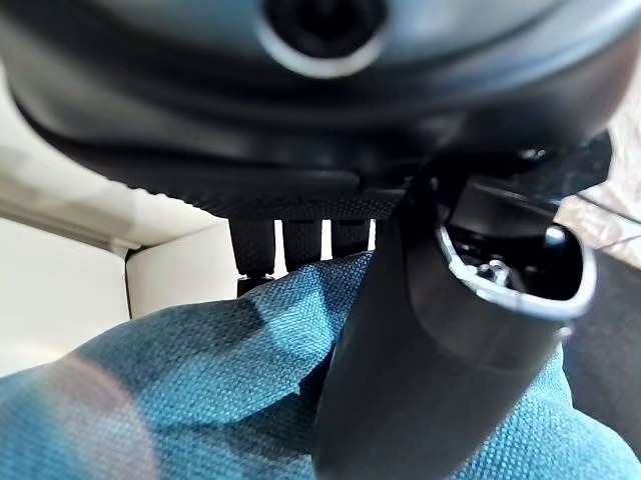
Who's closer to the camera, the surface at x=128, y=147 or the surface at x=99, y=463?
Comparing the surface at x=128, y=147 with the surface at x=99, y=463, the nearer to the camera is the surface at x=128, y=147.
Which one is more in the foreground, the surface at x=486, y=405 or the surface at x=193, y=381?
Of the two, the surface at x=486, y=405 and the surface at x=193, y=381, the one nearest the camera is the surface at x=486, y=405.
Work out how far the surface at x=60, y=143 is from the camera's viewpoint. In millimetres, please.
The surface at x=60, y=143 appears at a camera distance of 68 mm.
